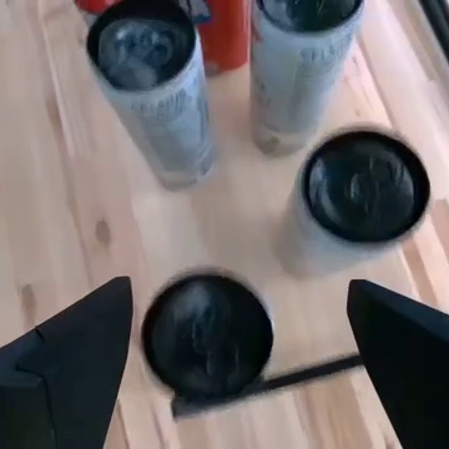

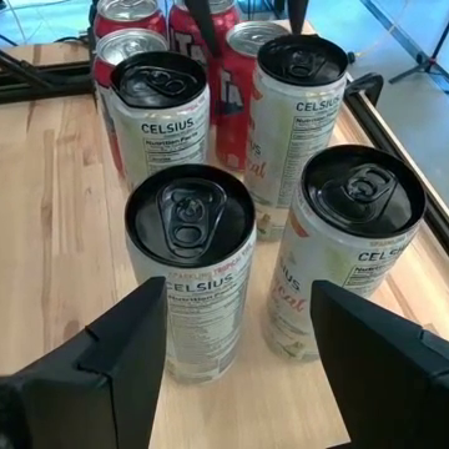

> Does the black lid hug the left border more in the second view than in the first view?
yes
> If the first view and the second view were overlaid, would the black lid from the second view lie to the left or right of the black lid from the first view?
left
